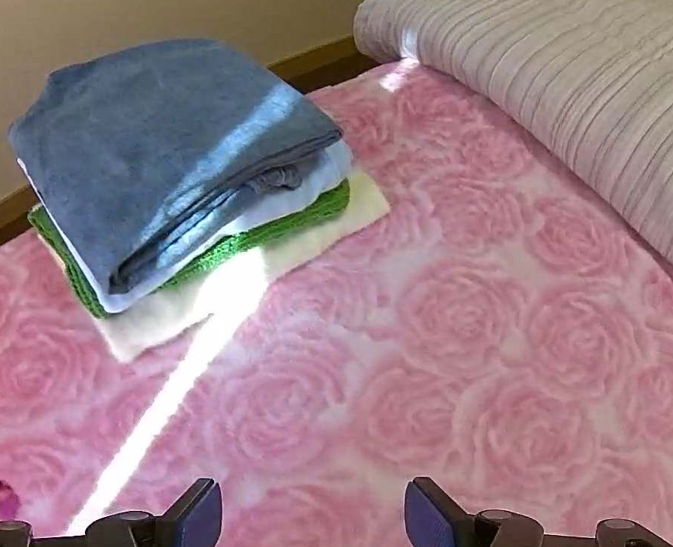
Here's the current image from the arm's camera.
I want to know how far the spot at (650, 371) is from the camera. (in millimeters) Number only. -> 505
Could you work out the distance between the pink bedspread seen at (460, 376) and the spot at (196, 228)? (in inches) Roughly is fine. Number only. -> 11
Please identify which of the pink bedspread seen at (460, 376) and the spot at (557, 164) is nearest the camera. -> pink bedspread seen at (460, 376)
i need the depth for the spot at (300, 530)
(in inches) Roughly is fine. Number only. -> 16
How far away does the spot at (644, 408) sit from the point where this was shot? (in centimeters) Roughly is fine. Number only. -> 48
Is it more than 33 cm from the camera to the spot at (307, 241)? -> Yes
